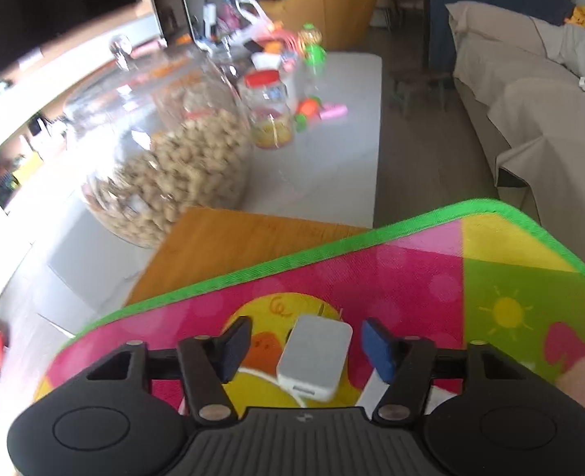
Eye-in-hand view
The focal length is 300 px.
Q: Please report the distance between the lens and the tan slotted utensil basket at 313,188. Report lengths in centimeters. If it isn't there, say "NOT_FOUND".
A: NOT_FOUND
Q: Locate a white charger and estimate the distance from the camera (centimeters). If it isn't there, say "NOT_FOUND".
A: 315,357, 15.2cm
